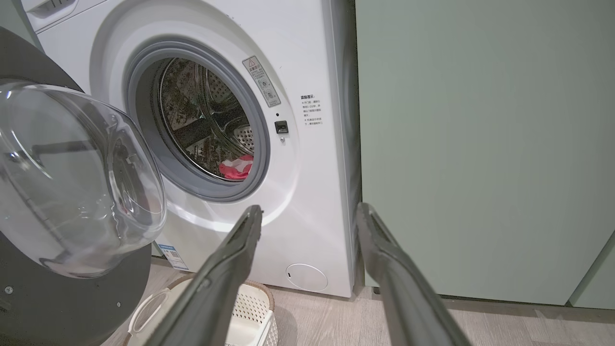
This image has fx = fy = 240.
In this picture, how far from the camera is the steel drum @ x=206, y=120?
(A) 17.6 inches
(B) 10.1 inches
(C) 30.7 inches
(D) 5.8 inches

C

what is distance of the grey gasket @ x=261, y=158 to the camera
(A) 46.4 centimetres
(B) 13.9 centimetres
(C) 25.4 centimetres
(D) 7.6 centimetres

A

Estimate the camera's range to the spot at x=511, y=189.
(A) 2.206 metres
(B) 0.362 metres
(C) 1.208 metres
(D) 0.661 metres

B

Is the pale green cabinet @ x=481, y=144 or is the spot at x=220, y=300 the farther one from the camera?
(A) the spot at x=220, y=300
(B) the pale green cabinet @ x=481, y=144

B

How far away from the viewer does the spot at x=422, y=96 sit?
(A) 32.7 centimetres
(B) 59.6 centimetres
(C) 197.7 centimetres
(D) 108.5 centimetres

A

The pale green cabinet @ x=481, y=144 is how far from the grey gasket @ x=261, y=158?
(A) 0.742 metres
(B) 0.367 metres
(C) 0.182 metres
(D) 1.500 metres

B

